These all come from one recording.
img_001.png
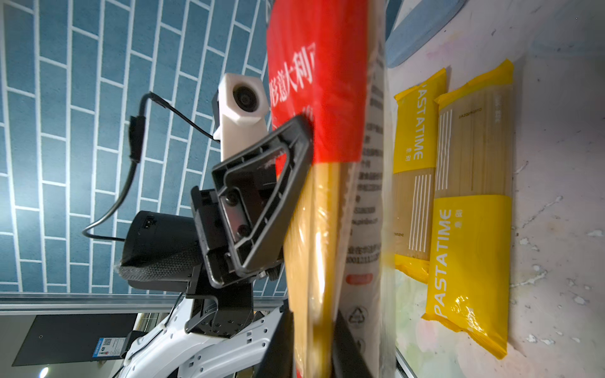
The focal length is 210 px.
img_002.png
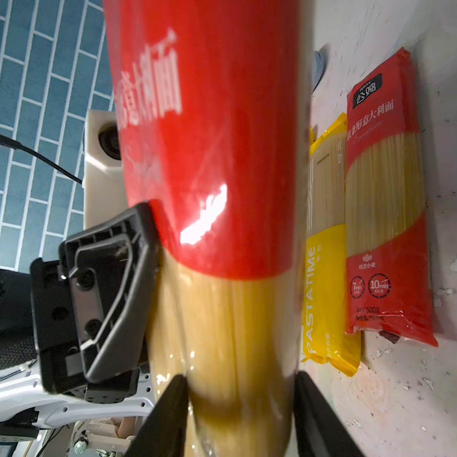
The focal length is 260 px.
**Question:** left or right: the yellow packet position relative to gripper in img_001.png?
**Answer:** right

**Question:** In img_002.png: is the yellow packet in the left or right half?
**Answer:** right

